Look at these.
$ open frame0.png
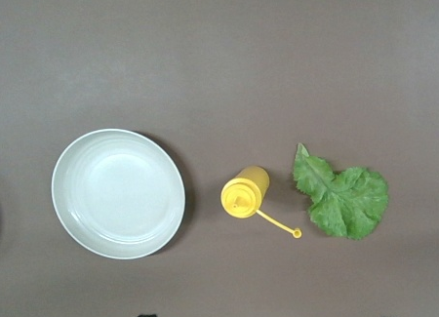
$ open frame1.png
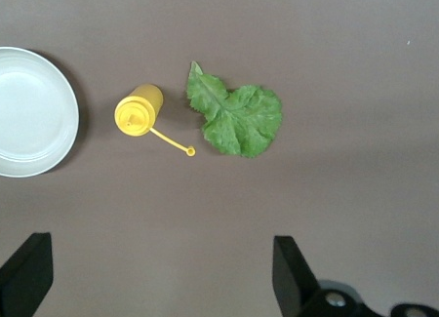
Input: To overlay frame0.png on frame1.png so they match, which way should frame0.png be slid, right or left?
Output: left
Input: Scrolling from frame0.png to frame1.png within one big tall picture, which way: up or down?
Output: down
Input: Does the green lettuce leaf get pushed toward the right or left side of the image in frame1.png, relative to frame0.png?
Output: left
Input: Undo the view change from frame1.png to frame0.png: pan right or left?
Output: right
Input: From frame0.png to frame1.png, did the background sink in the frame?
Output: no
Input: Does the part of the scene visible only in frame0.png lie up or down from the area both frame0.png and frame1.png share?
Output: up
